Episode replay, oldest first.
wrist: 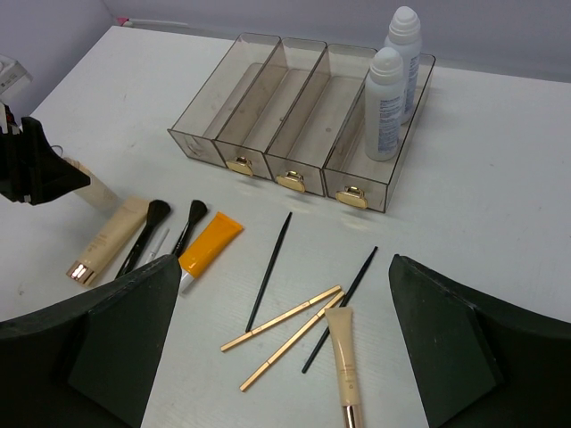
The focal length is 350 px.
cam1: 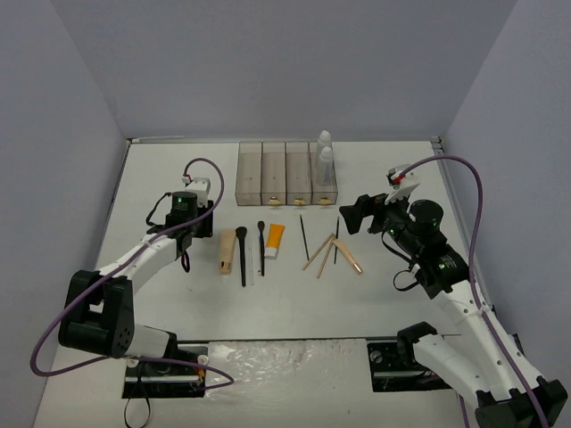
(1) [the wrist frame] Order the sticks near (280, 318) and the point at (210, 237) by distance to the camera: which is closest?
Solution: the sticks near (280, 318)
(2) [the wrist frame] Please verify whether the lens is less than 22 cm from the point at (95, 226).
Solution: no
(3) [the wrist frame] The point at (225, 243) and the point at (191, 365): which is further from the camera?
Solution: the point at (225, 243)
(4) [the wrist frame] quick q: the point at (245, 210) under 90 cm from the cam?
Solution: yes
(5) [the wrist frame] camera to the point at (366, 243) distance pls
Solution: 42 cm
